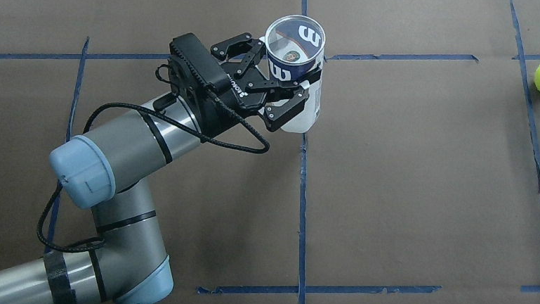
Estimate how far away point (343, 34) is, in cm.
91.3
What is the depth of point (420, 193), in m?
0.813
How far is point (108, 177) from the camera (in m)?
0.523
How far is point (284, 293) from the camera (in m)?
0.756
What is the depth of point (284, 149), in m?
0.834
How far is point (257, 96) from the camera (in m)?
0.613
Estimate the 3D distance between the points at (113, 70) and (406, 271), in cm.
61.3
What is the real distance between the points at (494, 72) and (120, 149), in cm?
65.7
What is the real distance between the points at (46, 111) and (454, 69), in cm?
72.6
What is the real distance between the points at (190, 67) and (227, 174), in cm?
33.5
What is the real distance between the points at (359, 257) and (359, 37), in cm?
39.1
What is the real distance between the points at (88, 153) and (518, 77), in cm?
72.0
